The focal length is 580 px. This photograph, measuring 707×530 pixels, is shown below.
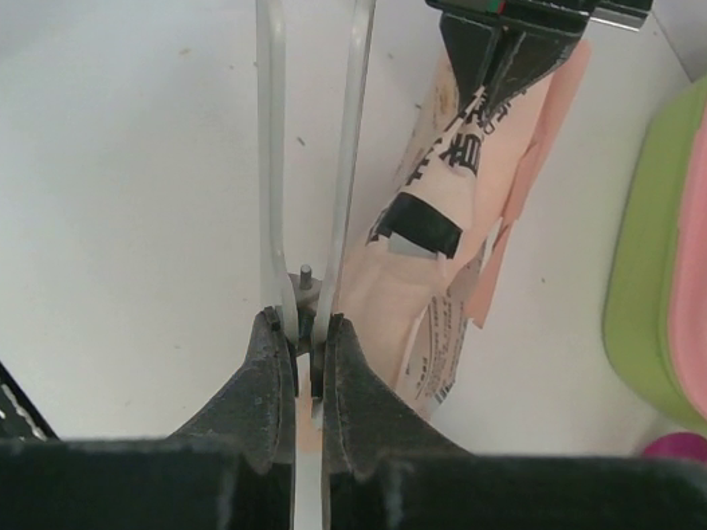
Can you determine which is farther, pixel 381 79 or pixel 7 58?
pixel 381 79

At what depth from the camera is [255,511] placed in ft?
0.144

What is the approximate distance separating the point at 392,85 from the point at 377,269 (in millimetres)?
275

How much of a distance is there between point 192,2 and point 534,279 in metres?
0.347

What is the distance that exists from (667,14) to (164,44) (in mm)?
570

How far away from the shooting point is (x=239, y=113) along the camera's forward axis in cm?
39.6

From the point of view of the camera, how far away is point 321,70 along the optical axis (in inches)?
17.06

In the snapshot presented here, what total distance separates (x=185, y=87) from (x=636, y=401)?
1.530ft

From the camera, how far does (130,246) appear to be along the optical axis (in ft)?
1.137

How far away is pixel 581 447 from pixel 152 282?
1.228 feet

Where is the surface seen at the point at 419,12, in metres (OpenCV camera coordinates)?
(0.055, -0.213, 0.490)

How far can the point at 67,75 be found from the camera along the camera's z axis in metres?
0.344

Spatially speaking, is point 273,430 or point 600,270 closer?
point 273,430

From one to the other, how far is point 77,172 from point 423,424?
0.321 metres

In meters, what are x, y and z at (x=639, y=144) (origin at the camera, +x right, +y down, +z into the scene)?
(0.289, -0.123, 0.602)

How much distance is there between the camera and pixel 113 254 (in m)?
0.341

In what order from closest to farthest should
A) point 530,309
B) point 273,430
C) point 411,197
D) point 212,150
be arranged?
point 273,430 → point 411,197 → point 212,150 → point 530,309

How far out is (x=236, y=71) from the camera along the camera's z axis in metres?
0.399

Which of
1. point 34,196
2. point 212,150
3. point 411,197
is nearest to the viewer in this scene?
point 411,197

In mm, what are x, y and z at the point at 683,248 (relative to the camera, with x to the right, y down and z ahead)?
(253, -12, 459)

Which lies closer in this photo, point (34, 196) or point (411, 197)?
point (411, 197)

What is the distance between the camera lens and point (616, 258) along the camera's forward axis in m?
0.548

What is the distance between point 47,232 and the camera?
32.5cm
